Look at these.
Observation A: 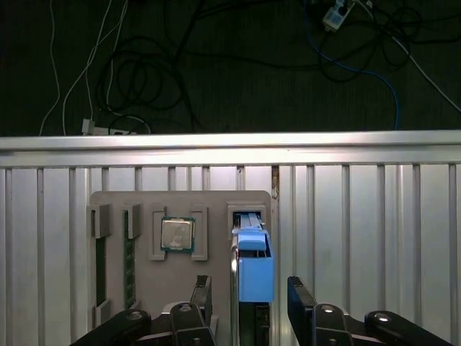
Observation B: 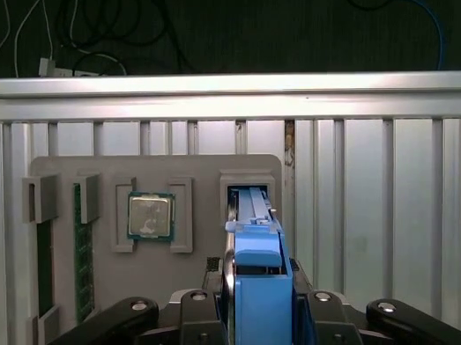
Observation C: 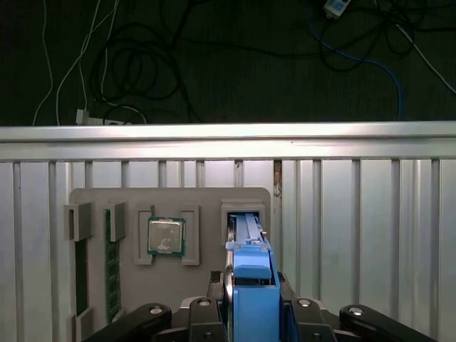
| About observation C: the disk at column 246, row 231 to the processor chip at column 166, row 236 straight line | 12 centimeters |
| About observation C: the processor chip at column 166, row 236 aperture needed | 4 centimeters |
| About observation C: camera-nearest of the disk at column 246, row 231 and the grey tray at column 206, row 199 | the disk |
